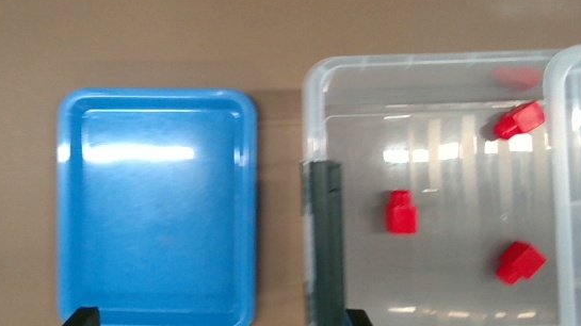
Query: what is distance of the blue tray at [157, 164] to the camera
Tell me briefly.
Result: The depth is 577 mm.
Query: How wide is the red block at [522, 260], for grasping purposes? Tell me briefly.
Result: About 58 mm across.
Query: Guess how far the red block at [522, 260] is from the lens. Tell me briefly.
Result: About 535 mm from the camera.
